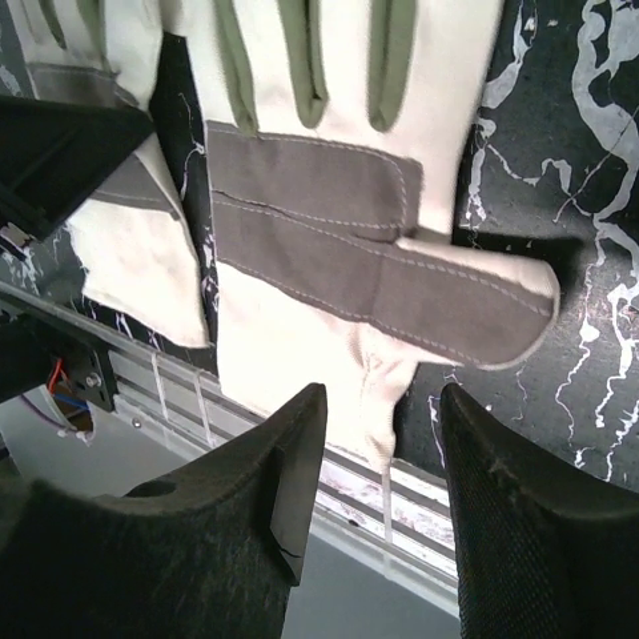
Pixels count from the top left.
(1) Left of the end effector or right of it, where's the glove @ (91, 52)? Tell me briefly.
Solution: From the hand's current position, the glove @ (91, 52) is to the left.
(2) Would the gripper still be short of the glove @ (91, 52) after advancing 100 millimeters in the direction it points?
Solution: yes
